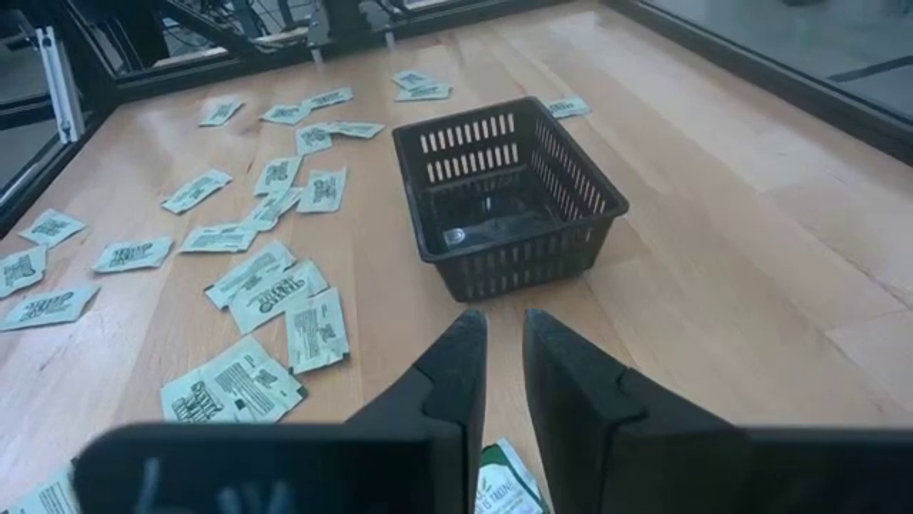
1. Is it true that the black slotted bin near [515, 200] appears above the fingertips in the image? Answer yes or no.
Yes
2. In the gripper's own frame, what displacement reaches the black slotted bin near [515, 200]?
3.4 cm right, 2.5 cm down and 24.6 cm forward
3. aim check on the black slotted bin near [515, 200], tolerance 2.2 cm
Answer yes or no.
No
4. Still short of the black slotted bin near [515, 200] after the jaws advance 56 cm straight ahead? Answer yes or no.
No
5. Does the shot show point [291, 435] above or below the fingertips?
Below
